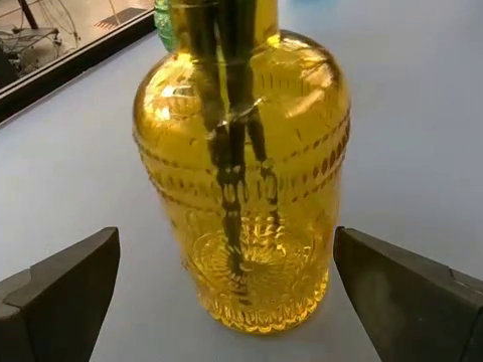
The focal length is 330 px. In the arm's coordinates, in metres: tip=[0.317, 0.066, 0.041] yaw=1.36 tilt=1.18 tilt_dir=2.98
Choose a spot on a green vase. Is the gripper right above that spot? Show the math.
Green vase: pixel (163, 34)
Going straight down, the gripper lands at: (229, 240)
Gap right in the picture ≈ -0.044 m
Gap up in the picture ≈ 0.246 m
Picture right, in the arm's axes = (cos(yaw), sin(yaw)) = (cos(1.36), sin(1.36)) = (0.209, 0.978)
Picture up, in the arm's axes = (-sin(yaw), cos(yaw)) = (-0.978, 0.209)
Move = gap right · picture right + gap up · picture up = -0.044 · (0.209, 0.978) + 0.246 · (-0.978, 0.209) = (-0.250, 0.008) m
Goal = tip + move = (0.317, 0.066) + (-0.250, 0.008) = (0.067, 0.074) m
Length of the move = √((-0.250)² + 0.008²) = 0.250 m
Lined up (within 0.02 m)? 0.250 ≥ 0.02, so no
